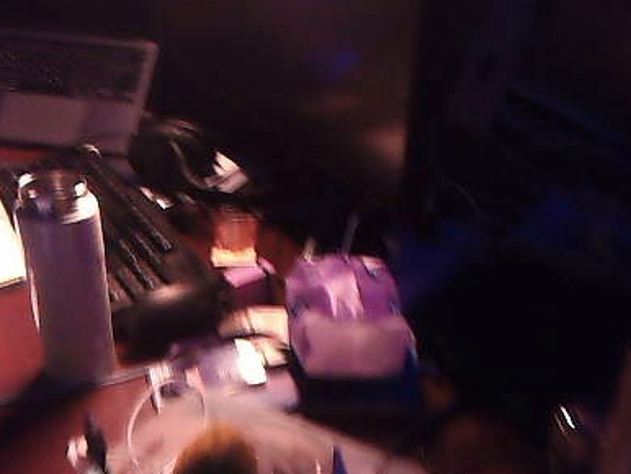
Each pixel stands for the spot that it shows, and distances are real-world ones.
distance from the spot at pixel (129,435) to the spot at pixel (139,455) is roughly 1.6 cm
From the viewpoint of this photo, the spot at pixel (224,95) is 112.3 cm away.
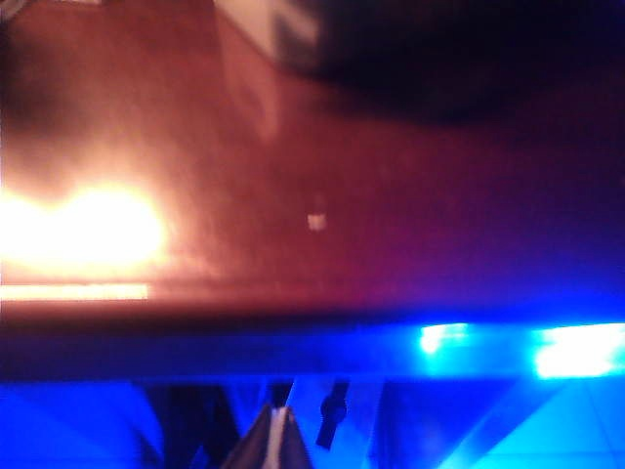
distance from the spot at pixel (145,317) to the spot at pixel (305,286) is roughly 6.2 cm
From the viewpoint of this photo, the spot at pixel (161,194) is 21.0 cm away.
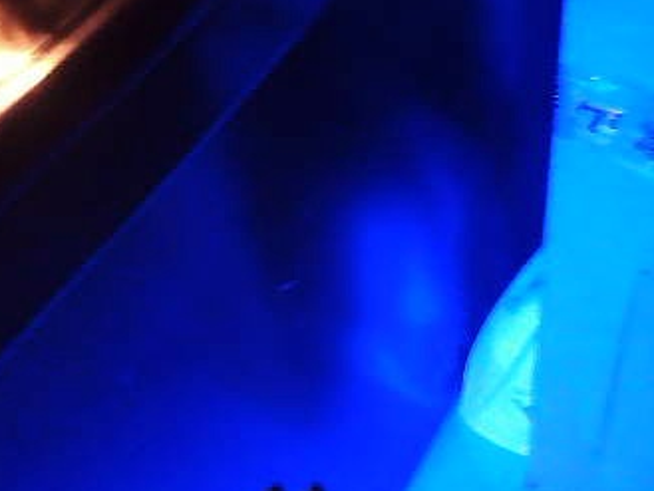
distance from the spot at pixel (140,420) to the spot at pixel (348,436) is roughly 30.1 cm
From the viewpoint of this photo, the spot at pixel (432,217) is 73.7 cm away.
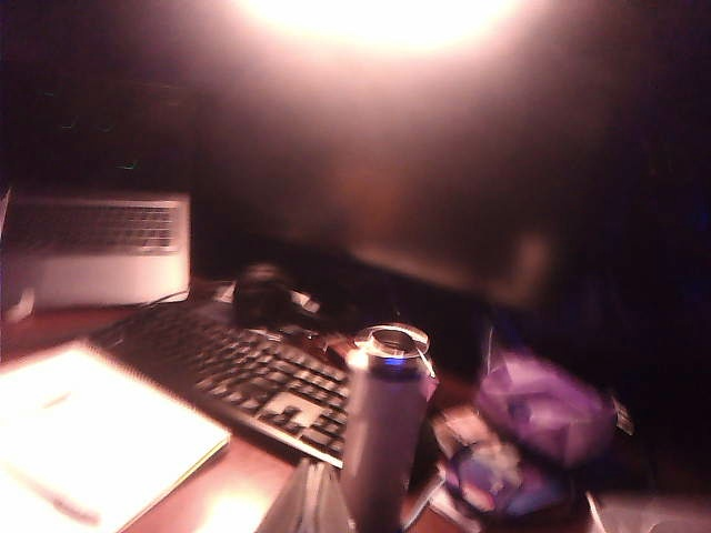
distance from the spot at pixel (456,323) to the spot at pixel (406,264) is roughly 11.8 cm
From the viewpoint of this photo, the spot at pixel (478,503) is 51.9 cm away.
